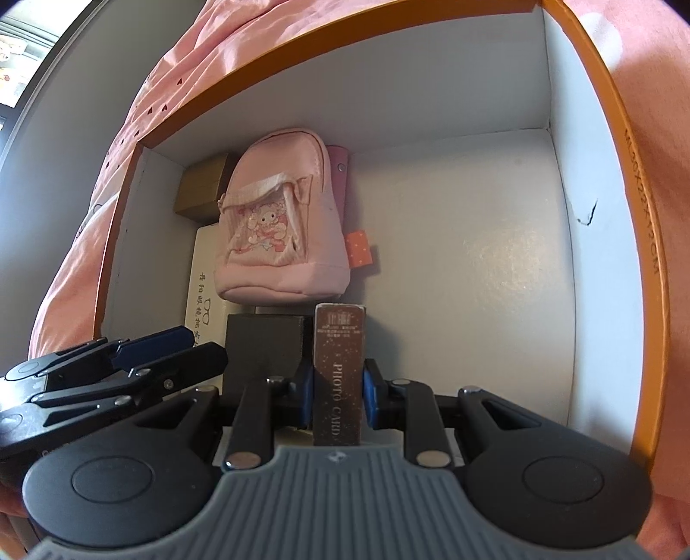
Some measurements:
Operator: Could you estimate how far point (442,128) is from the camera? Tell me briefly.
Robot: Point (442,128) is at a depth of 0.189 m.
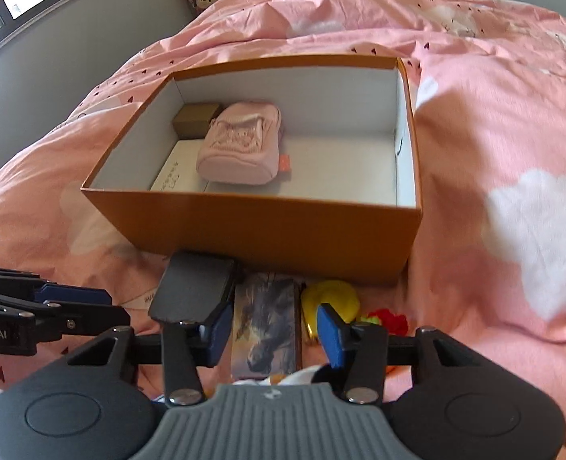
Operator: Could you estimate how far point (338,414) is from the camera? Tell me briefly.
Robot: Point (338,414) is at a depth of 0.048 m.
